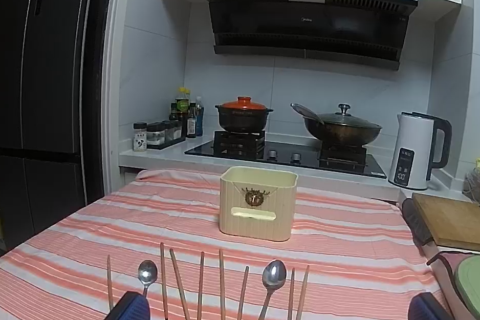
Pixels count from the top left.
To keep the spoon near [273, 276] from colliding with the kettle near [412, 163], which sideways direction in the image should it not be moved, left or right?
Right
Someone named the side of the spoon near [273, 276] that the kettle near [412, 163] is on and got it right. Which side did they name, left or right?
Right
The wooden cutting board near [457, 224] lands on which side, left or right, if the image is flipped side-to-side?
Left
